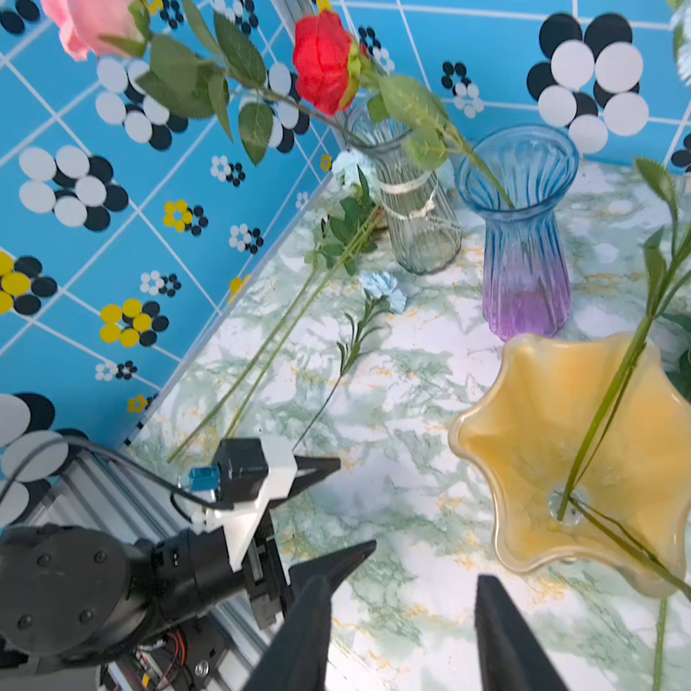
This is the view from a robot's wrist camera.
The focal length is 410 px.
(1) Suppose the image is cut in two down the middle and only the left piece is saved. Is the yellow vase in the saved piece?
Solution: no
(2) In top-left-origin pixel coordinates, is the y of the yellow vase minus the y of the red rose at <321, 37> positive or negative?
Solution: positive
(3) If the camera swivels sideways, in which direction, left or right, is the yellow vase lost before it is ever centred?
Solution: left
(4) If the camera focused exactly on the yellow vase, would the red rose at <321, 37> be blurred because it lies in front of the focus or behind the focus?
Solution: behind the focus
